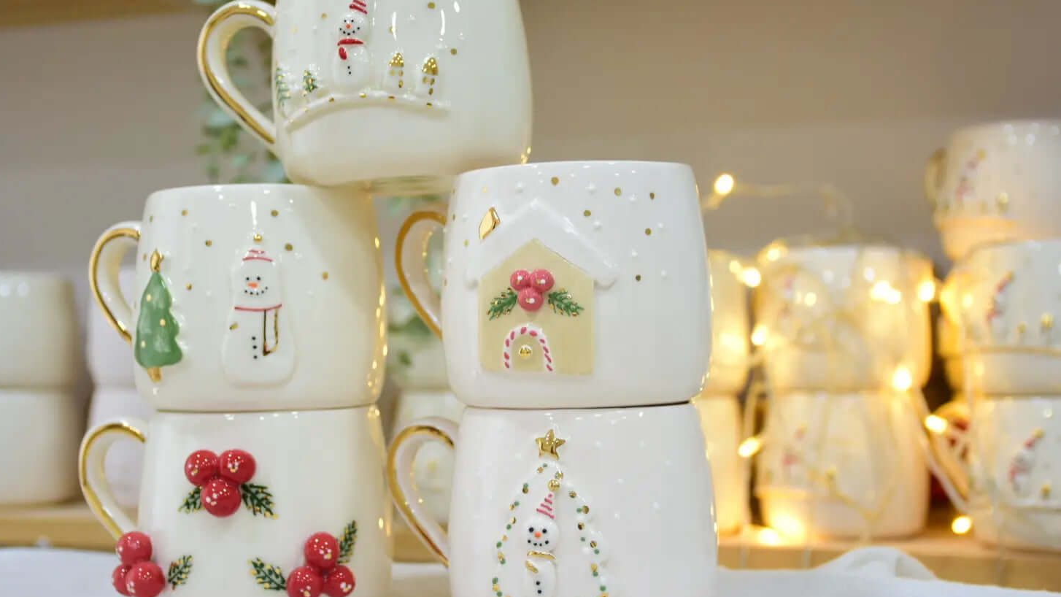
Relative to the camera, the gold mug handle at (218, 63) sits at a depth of 69.9 cm.
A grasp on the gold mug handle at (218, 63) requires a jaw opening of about 3.0 cm.
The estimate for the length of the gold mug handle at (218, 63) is 5.9 cm.
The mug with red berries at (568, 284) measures 10.6 cm across.
